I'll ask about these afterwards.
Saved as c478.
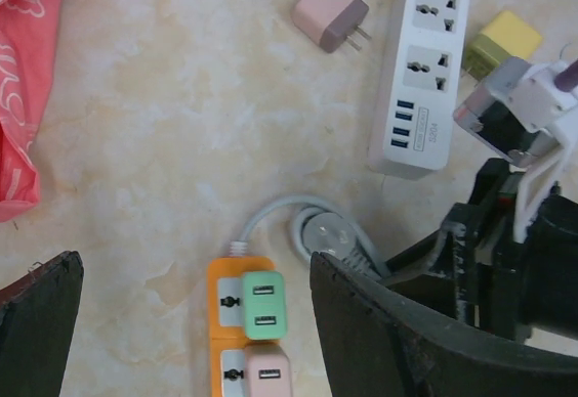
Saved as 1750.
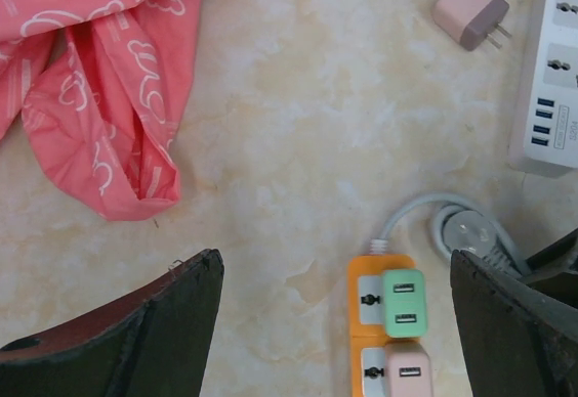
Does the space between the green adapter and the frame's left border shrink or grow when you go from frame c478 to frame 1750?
Grow
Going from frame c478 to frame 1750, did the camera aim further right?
No
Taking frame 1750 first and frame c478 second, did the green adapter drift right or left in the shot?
Left
